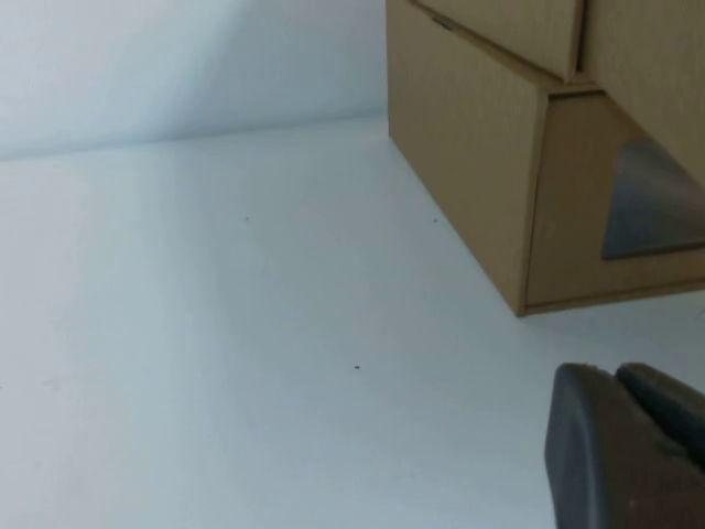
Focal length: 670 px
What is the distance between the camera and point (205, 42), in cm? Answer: 56.6 cm
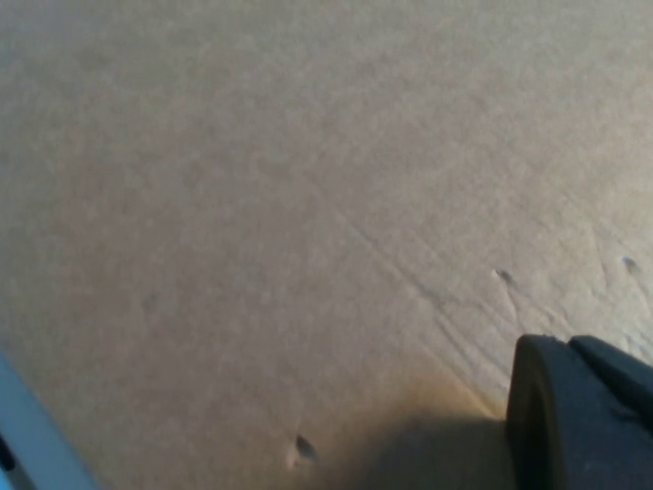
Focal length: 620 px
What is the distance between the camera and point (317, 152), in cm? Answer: 12.0 cm
